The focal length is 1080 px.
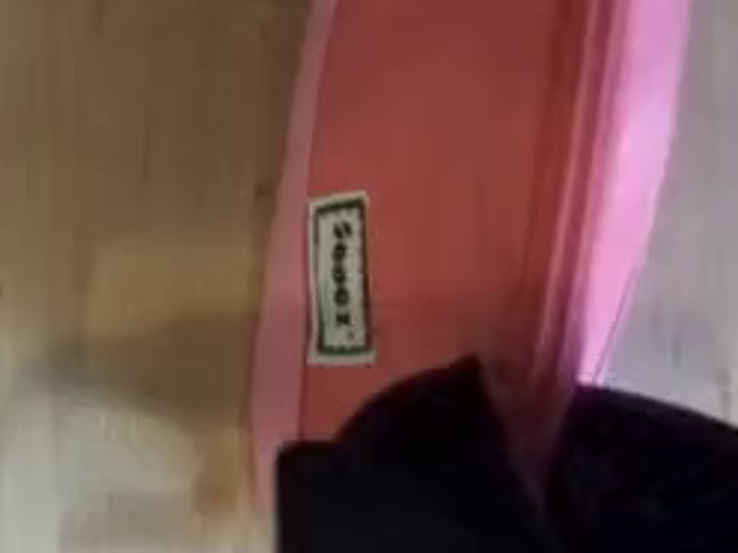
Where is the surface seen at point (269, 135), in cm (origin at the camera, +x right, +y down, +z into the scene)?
(-2.7, -3.8, 29.4)

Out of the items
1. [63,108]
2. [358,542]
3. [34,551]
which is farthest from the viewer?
[63,108]

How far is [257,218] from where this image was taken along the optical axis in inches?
11.35

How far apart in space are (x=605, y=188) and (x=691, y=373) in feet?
0.400

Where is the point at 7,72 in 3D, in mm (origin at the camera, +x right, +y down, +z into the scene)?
(-101, -57, 299)

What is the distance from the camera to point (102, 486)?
10.71 inches

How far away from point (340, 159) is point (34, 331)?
0.111 m

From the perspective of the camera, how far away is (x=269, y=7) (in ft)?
0.992

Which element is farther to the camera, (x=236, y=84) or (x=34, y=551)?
(x=236, y=84)

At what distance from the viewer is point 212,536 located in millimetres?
269

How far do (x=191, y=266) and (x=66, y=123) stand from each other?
0.179 feet

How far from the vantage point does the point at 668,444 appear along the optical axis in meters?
0.154

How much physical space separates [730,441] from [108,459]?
6.66 inches

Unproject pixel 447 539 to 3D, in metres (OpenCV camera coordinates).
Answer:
(0.009, 0.030, 0.125)

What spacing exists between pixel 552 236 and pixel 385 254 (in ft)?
0.131

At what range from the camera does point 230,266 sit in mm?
285

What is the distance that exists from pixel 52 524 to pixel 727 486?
0.184 m

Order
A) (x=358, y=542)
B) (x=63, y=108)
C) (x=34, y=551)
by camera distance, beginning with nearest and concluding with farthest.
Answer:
(x=358, y=542) < (x=34, y=551) < (x=63, y=108)

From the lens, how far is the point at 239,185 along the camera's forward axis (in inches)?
11.44

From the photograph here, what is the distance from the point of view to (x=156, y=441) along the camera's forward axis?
0.901ft

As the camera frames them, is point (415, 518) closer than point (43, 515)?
Yes

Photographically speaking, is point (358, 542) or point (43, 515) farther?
point (43, 515)

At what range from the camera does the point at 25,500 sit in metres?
0.271
